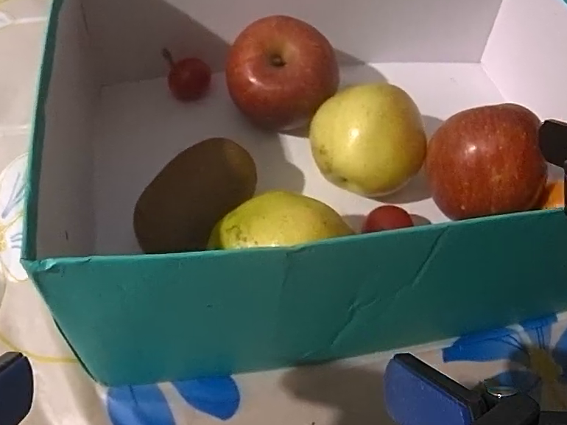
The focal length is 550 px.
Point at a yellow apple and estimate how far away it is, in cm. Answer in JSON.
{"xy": [366, 132], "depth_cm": 25.6}
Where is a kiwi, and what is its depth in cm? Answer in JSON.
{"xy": [210, 175], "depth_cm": 25.9}
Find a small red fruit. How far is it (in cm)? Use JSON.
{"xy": [190, 76], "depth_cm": 32.7}
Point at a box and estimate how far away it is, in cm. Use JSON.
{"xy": [464, 19], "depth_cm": 33.0}
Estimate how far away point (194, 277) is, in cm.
16.1
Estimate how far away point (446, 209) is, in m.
0.26
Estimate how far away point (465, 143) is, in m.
0.24
